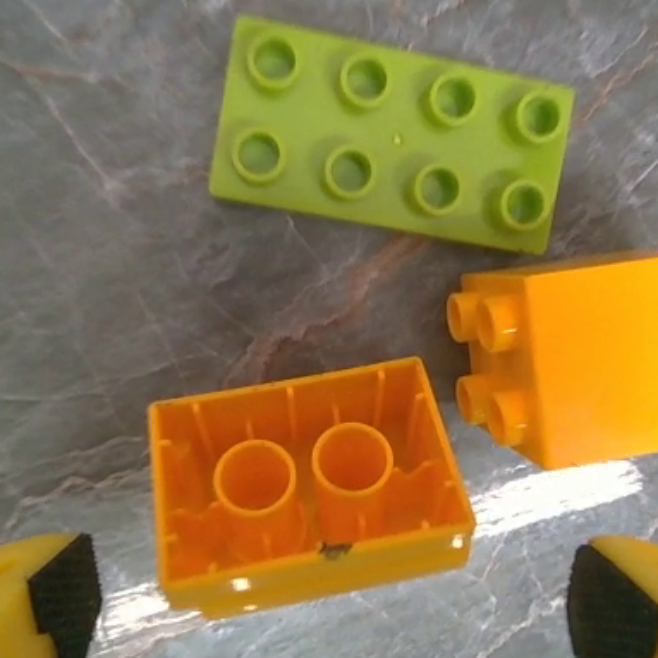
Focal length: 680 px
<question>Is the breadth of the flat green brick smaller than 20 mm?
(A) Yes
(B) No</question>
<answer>(B) No</answer>
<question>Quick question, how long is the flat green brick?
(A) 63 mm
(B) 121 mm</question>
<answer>(A) 63 mm</answer>
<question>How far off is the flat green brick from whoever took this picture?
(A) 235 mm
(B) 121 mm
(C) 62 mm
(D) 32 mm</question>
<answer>(B) 121 mm</answer>
